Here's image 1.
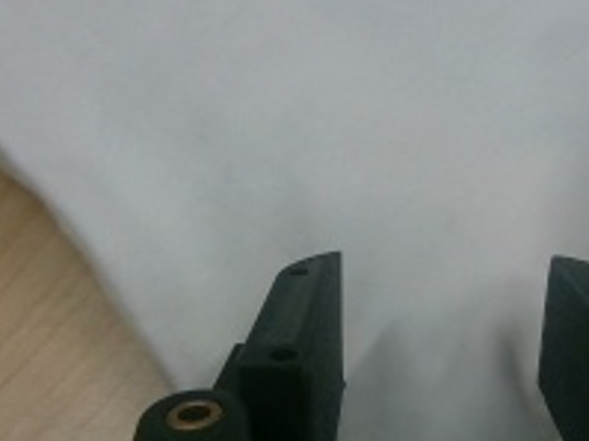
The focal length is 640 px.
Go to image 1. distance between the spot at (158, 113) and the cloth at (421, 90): 6.2 centimetres
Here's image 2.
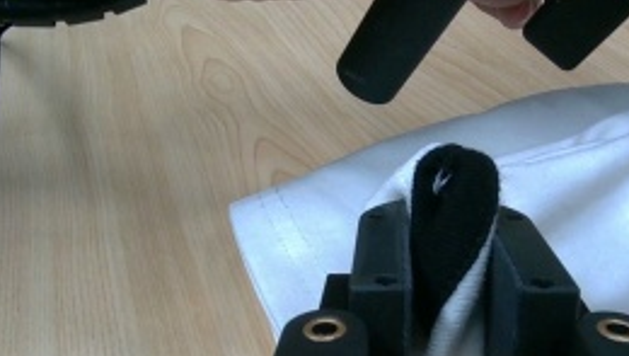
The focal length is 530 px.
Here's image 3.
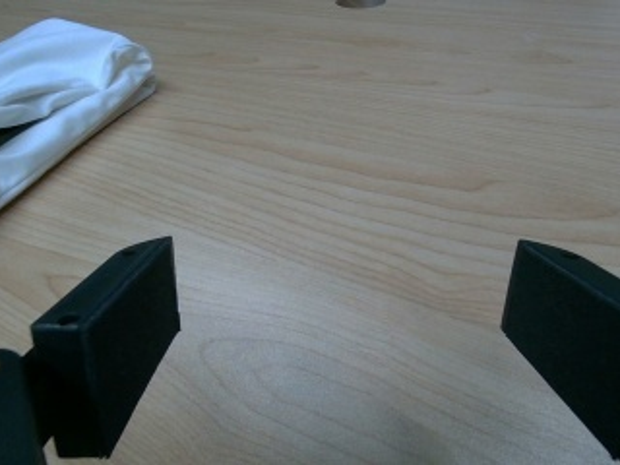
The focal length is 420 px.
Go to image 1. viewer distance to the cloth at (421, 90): 15.4 centimetres
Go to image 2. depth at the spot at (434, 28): 15.9 centimetres
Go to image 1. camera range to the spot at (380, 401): 9.7 centimetres
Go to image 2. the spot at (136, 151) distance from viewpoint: 28.5 centimetres
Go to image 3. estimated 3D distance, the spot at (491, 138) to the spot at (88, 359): 21.9 centimetres
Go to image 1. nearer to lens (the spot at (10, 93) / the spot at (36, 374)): The spot at (36, 374)
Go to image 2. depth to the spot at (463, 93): 27.2 centimetres
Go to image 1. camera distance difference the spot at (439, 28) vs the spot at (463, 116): 2.2 centimetres
